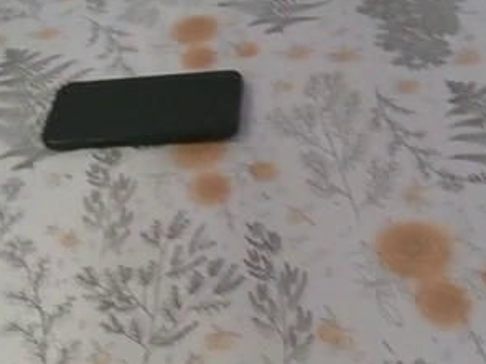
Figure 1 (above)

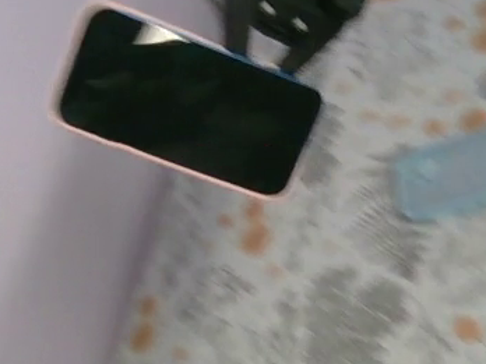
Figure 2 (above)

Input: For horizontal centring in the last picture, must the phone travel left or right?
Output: right
